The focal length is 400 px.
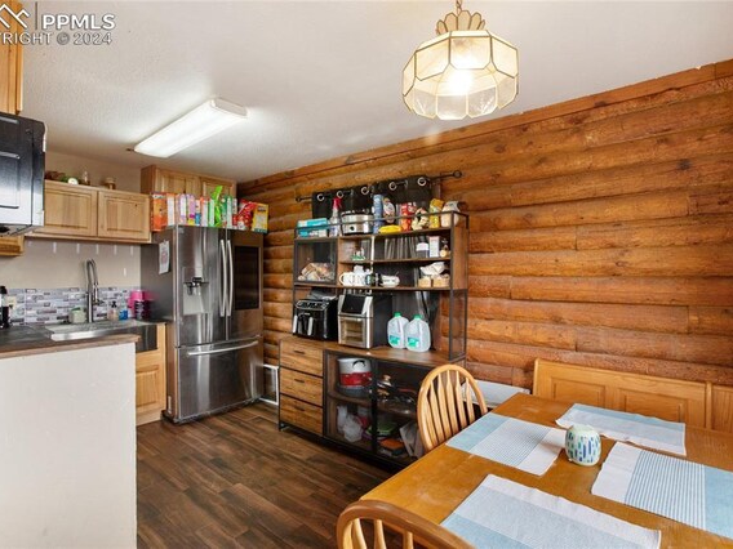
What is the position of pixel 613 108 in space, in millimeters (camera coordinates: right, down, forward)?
(1431, -961, 2301)

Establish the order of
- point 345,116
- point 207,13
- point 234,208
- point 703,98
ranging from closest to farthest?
point 207,13 → point 703,98 → point 345,116 → point 234,208

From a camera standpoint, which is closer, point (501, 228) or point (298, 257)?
point (501, 228)

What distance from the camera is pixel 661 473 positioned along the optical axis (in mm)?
1286

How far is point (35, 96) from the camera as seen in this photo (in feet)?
7.78

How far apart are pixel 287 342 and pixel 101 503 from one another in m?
1.89

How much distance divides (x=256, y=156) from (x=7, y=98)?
7.19 feet

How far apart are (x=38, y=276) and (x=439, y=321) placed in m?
3.57

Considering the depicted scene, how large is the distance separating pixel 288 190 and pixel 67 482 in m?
3.15

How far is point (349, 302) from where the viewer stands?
3.19 metres

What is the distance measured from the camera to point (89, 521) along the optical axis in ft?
5.56

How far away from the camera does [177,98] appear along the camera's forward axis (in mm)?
2439

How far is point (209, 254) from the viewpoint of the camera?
151 inches

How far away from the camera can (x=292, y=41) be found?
73.0 inches

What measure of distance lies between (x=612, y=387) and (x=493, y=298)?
0.86 meters

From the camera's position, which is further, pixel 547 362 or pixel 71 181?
pixel 71 181

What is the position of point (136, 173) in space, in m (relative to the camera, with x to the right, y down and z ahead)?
(-2.41, -1.06, 4.16)

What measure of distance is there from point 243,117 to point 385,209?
122 cm

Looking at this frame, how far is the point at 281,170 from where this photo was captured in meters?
4.20

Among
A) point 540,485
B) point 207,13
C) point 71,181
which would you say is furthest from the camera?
point 71,181

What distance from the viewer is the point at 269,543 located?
82.1 inches

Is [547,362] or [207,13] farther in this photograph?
[547,362]

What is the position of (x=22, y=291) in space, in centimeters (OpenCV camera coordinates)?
(-302, 15, 349)
